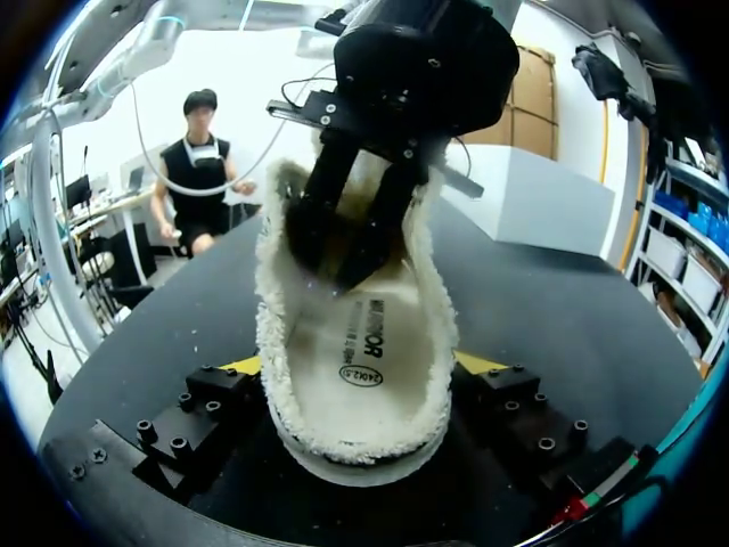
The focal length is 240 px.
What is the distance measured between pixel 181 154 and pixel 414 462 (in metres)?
1.341

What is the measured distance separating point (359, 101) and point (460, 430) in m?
0.162

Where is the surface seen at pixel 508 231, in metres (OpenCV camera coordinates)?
(0.213, -0.057, 0.311)

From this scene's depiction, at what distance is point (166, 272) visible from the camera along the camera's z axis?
1535 mm

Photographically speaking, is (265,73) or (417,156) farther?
(265,73)

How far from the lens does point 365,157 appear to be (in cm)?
12.3

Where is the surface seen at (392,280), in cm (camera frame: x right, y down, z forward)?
(1.6, 0.6, 14.1)

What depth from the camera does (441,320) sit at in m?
0.091

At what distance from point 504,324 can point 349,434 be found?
14.4cm

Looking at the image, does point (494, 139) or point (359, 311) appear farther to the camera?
point (494, 139)

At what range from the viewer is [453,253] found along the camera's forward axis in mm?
270

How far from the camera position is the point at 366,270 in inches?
5.32

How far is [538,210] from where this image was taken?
0.290m

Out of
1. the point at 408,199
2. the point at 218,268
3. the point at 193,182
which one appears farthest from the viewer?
the point at 193,182

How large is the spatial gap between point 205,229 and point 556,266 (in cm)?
135.1

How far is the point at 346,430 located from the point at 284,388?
25mm

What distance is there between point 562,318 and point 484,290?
3.27 inches

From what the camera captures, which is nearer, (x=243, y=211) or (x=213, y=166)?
(x=213, y=166)

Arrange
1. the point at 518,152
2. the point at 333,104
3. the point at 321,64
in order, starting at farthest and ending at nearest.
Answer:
the point at 321,64 > the point at 518,152 > the point at 333,104

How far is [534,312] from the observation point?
0.552 ft

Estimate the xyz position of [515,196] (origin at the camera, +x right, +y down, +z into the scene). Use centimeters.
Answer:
(21.5, -10.5, 28.5)

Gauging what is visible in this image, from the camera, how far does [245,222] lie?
35.0cm

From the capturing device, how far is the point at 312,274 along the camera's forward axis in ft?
0.438
